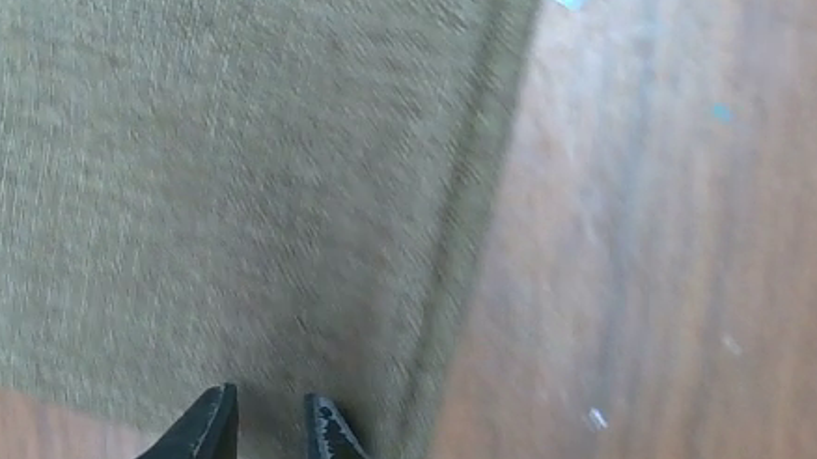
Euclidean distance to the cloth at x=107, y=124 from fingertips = 6.9 centimeters
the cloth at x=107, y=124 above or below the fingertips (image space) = above
